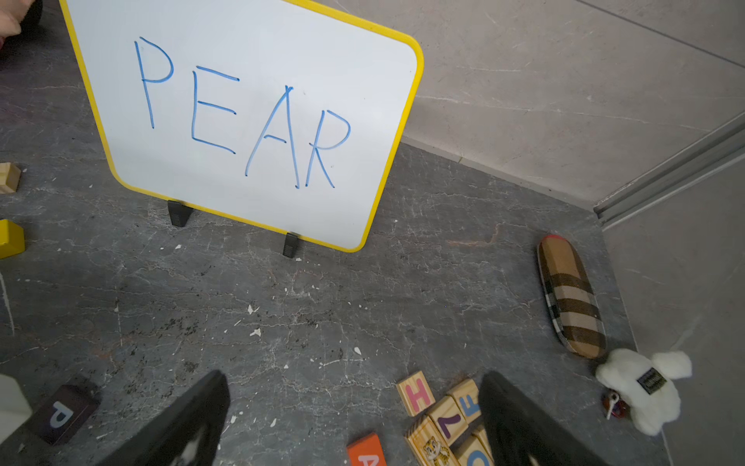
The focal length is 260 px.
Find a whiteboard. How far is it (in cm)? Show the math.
Position in the image: (241, 121)
Endpoints: (79, 67), (395, 155)
Span in the image = √((395 − 79)² + (155 − 67)²) = 328 px
Actual span ≈ 30.0 cm
Distance = focal length × actual span / span in the image = 260 × 30.0 / 328 = 23.8 cm
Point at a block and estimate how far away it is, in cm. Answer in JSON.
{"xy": [365, 449], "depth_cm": 24.1}
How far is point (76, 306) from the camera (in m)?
0.256
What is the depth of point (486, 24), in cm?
34.6
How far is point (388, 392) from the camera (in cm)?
27.9
